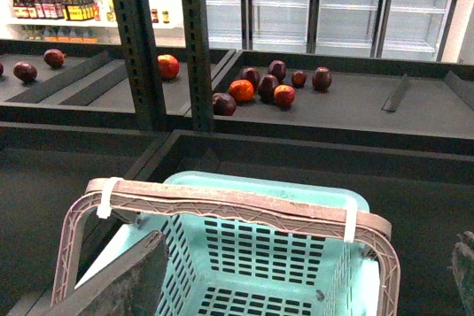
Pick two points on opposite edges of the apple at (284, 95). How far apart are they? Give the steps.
True span ≈ 7.6 cm
Edges: (284, 85), (284, 107)
Span in pixels = 107 - 85 = 22 px
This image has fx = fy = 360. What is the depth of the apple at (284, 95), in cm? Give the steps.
Depth = focal length · true span / span in pixels = 360 · 7.6 / 22 = 124.4 cm
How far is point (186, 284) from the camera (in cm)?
53.4
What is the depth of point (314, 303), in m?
0.550
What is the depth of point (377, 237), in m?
0.267
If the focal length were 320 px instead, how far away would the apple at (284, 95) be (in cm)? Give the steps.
Depth = focal length · true span / span in pixels = 320 · 7.6 / 22 = 110.5 cm
